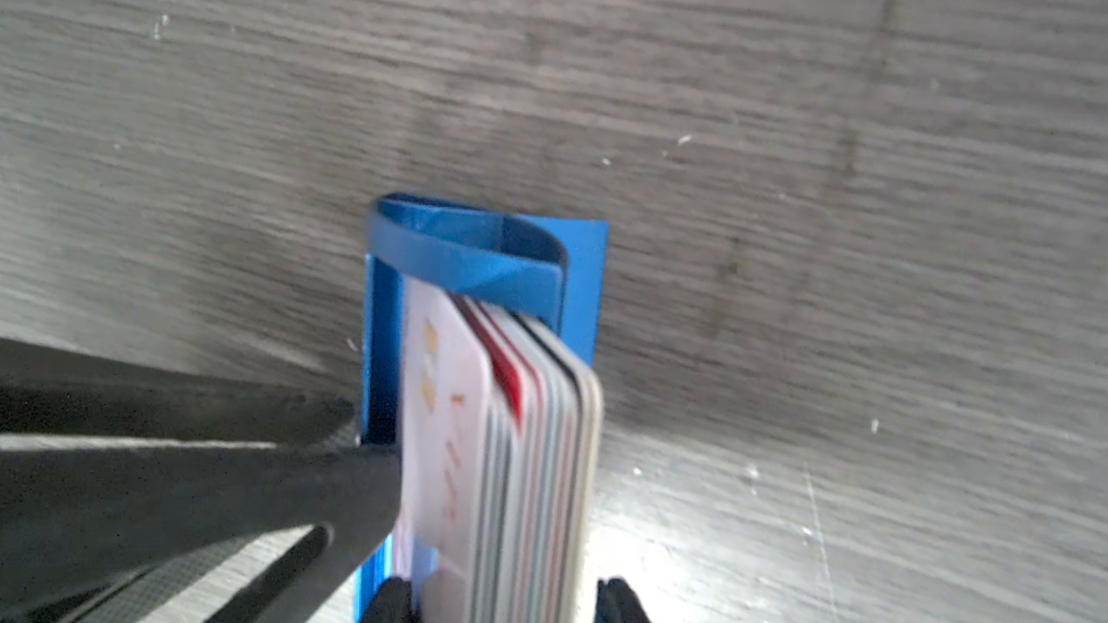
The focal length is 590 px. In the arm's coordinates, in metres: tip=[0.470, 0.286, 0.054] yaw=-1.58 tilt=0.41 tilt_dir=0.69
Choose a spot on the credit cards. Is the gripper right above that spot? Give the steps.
Credit cards: at (505, 467)
Where the gripper would land: (514, 605)
Offset right in the image ~ 0.004 m
Offset up in the image ~ 0.031 m
Image right, in the arm's axes = (cos(yaw), sin(yaw)) = (cos(-1.58), sin(-1.58)) = (-0.009, -1.000)
Image up, in the arm's axes = (-sin(yaw), cos(yaw)) = (1.000, -0.009)
Move = offset right * image right + offset up * image up = 0.004 * (-0.009, -1.000) + 0.031 * (1.000, -0.009) = (0.031, -0.004) m
New position = tip + move = (0.470, 0.286) + (0.031, -0.004) = (0.501, 0.282) m
Length of the move = sqrt(0.031**2 + (-0.004)**2) = 0.031 m
Lined up (within 0.02 m)? 0.031 >= 0.02, so no
